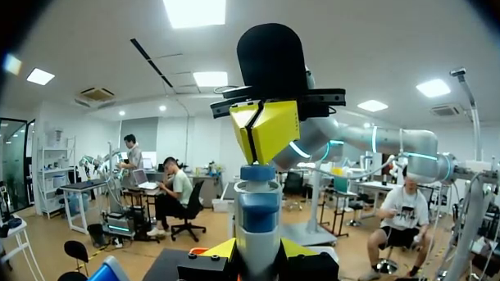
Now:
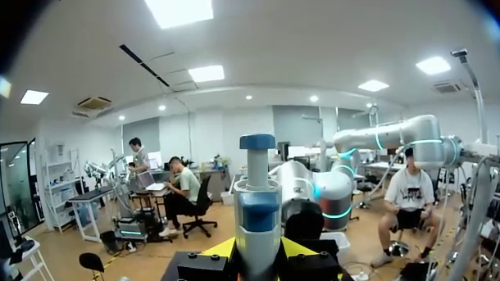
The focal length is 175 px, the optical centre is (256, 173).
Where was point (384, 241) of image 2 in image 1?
[372, 258]
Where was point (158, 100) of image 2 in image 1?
[160, 100]
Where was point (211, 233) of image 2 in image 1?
[198, 238]
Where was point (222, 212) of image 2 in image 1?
[212, 218]
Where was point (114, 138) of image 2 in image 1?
[112, 132]
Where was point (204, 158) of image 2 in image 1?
[199, 163]
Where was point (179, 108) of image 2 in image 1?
[179, 111]
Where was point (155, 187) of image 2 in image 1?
[148, 185]
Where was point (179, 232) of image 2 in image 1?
[167, 233]
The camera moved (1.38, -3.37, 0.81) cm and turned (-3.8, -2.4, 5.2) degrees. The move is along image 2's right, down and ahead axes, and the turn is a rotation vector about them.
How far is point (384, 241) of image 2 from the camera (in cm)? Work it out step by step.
Match in image 1: (372, 258)
Lens distortion: too large to triangulate
Estimated depth ≈ 133.3 cm
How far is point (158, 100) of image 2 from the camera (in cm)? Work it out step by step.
Match in image 1: (160, 100)
Lens distortion: too large to triangulate
Estimated depth ≈ 327.4 cm
